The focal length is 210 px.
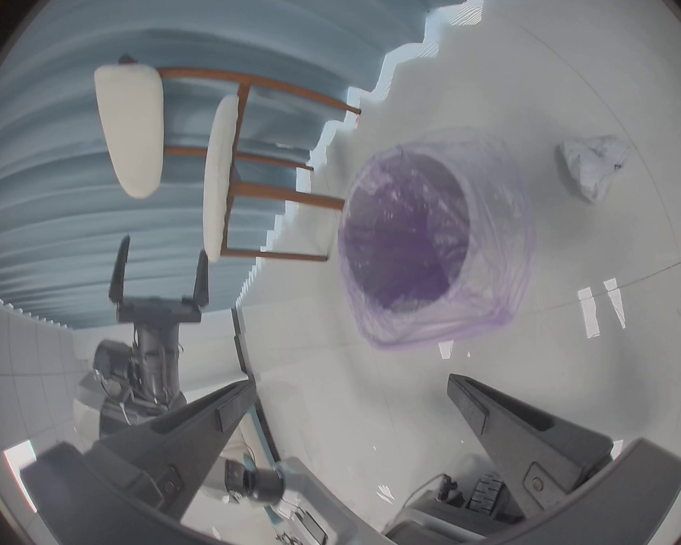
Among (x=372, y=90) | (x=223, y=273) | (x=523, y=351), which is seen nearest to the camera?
(x=523, y=351)

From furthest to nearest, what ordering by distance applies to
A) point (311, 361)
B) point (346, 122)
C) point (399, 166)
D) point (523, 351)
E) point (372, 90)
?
1. point (311, 361)
2. point (346, 122)
3. point (372, 90)
4. point (523, 351)
5. point (399, 166)

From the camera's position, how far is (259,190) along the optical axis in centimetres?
35.8

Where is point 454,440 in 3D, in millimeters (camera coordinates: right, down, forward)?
(303, 454, 413)

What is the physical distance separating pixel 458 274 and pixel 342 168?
0.664 metres

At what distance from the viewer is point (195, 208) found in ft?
2.761

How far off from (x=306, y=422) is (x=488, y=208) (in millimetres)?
1678

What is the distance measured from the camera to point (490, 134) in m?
0.322

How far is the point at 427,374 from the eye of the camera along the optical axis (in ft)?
1.615

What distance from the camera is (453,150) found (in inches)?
7.73

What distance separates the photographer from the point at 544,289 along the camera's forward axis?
0.272 m

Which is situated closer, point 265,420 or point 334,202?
point 334,202

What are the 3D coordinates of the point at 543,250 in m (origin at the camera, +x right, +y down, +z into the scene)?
(0.357, -0.044, 0.271)

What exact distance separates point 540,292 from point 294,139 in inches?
36.02

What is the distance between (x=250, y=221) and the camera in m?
1.158

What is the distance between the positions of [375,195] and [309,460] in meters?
2.148

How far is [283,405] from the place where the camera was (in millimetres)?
1755

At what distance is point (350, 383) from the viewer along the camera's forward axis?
793mm

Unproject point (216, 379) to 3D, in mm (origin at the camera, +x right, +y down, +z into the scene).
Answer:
(-2125, 1767, 2979)

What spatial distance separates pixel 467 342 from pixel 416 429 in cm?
35.6

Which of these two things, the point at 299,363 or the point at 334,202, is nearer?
the point at 334,202

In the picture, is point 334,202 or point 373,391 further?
point 373,391

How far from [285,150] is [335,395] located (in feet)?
3.636
